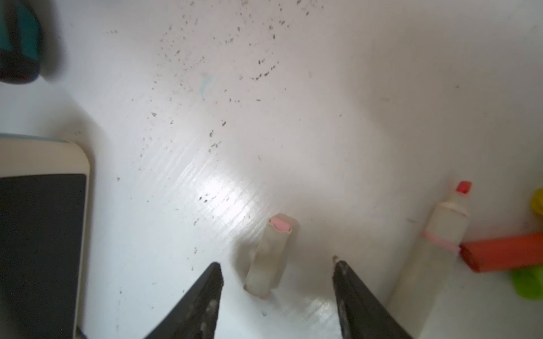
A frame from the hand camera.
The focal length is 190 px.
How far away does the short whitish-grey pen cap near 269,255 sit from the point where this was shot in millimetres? Approx. 98 mm
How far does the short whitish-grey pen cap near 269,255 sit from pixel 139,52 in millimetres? Approx. 131 mm
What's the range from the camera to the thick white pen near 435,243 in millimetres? Approx. 88 mm
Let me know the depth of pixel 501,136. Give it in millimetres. Approx. 88 mm
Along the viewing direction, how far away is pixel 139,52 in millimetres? Approx. 111 mm
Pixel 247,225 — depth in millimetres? Approx. 107 mm
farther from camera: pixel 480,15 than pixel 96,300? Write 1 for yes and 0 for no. 0
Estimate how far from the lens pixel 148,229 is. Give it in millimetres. Approx. 114 mm
